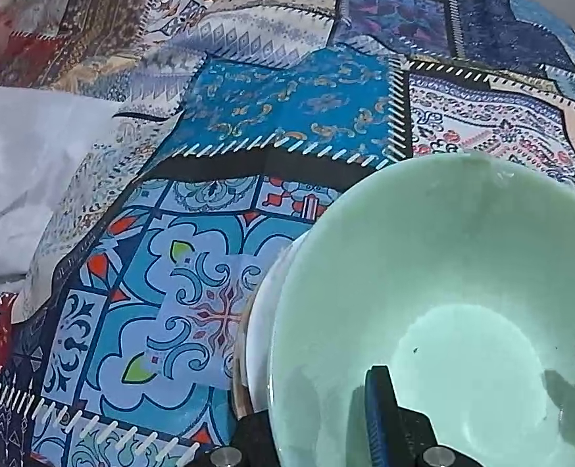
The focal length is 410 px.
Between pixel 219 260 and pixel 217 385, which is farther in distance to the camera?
pixel 219 260

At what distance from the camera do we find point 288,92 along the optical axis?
1.021 ft

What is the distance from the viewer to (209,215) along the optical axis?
242 mm

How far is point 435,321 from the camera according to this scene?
0.136 m

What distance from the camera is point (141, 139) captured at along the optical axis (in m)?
0.409

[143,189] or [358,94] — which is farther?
[358,94]

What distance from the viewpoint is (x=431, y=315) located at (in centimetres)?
13.7

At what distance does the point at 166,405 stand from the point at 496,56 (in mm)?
635

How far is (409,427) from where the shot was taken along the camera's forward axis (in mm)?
81

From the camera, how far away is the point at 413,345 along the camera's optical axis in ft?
0.432

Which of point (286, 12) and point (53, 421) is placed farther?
point (286, 12)

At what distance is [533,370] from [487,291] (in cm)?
3.8

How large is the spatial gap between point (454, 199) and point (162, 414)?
15.3 centimetres

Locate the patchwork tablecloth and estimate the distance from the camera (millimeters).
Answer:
(270, 117), 294 millimeters

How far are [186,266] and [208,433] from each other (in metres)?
0.091

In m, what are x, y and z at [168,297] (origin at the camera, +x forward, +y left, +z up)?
(0.205, 0.064, -0.032)

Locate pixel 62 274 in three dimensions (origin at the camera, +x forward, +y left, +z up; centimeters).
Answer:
(22.3, 14.1, -2.2)

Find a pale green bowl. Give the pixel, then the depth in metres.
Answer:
(467, 314), 0.138 metres

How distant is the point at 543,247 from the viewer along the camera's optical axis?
131mm

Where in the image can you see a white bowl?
(260, 341)
